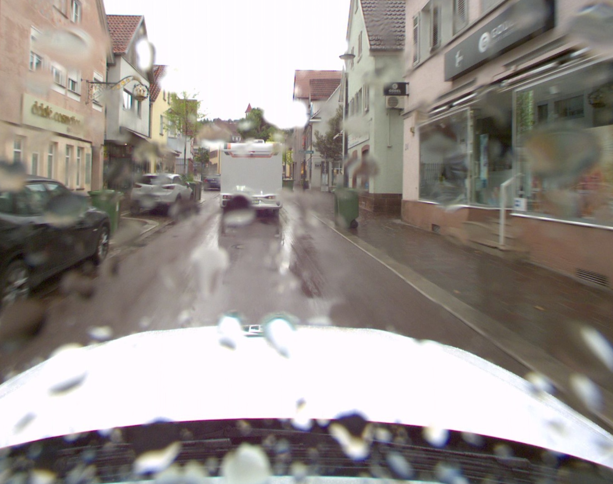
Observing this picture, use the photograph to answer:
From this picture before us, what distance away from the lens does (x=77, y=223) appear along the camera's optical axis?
5.58 meters

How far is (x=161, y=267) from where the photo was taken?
21.7ft

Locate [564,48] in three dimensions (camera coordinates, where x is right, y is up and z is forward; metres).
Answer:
(3.72, 2.81, 6.11)

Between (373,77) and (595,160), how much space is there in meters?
11.3

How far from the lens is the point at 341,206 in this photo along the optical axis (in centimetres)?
1155

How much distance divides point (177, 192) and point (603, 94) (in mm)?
11994

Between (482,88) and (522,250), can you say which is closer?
(522,250)

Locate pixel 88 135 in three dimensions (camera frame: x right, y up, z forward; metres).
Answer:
(-10.26, 4.83, 17.40)

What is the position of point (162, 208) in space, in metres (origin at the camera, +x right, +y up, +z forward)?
(-5.16, 1.16, 13.90)

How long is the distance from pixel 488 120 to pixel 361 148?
23.7 ft

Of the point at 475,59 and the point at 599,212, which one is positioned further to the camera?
the point at 475,59

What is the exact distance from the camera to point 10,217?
3.85m

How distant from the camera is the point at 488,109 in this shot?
935cm

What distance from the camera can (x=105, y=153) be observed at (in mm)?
20352

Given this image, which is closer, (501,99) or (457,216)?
(501,99)

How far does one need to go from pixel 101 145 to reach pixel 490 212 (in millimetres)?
17823

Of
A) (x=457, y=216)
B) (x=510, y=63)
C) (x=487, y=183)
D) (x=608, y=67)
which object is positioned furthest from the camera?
(x=487, y=183)

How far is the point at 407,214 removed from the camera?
1289 centimetres

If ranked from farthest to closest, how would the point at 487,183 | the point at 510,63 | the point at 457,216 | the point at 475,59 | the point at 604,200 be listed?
the point at 487,183, the point at 457,216, the point at 475,59, the point at 510,63, the point at 604,200

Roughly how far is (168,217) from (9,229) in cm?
987

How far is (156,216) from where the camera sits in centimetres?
1392

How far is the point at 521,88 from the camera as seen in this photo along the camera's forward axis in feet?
23.4

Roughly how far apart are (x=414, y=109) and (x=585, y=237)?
708 cm
